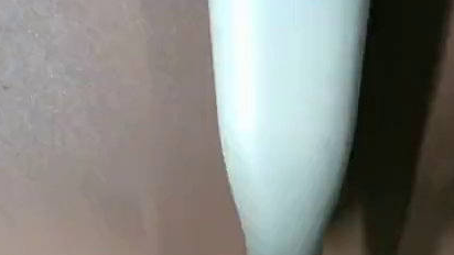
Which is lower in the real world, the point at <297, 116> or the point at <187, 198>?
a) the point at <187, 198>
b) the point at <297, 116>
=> a) the point at <187, 198>
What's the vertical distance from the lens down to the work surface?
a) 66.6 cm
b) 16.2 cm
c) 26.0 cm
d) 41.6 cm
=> b) 16.2 cm
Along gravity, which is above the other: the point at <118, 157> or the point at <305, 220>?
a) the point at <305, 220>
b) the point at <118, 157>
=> a) the point at <305, 220>
